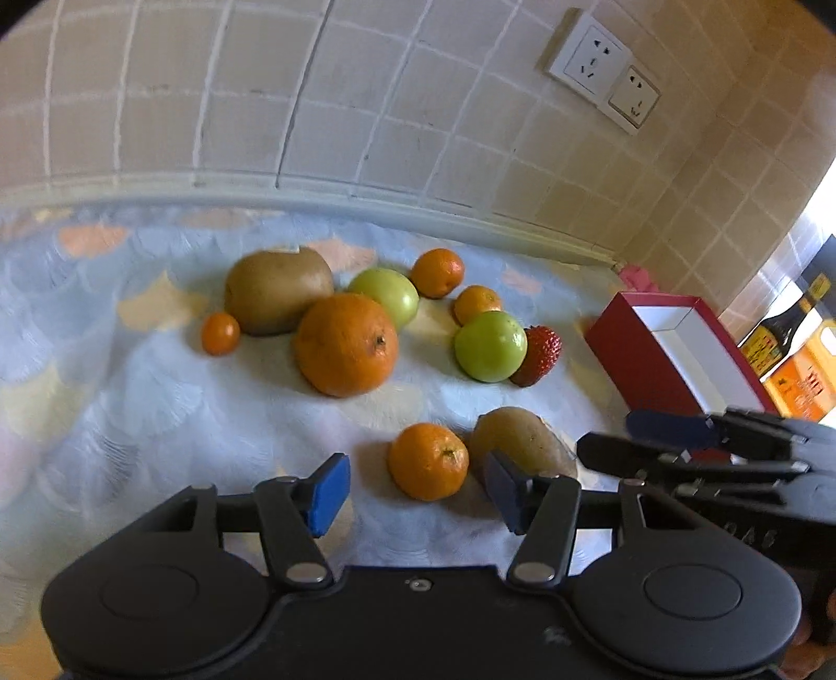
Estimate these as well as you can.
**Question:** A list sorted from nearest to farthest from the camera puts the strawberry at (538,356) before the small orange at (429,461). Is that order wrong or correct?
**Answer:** wrong

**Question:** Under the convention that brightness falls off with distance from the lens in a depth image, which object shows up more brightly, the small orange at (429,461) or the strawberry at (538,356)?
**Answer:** the small orange

